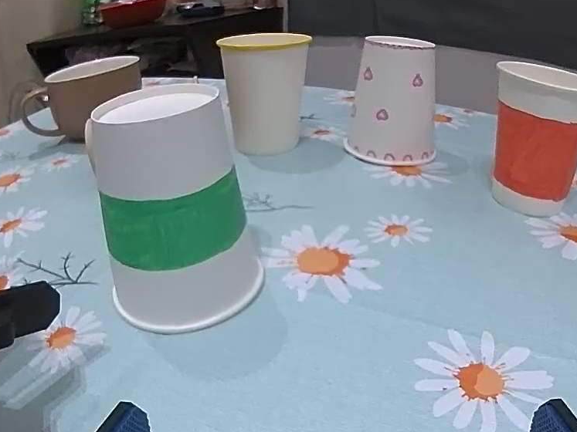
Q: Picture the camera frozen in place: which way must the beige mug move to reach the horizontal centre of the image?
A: right
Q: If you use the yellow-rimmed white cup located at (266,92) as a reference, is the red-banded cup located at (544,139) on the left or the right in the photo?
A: right
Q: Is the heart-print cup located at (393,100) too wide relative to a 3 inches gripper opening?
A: no
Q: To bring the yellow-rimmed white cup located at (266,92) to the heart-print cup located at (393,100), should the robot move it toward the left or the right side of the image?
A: right
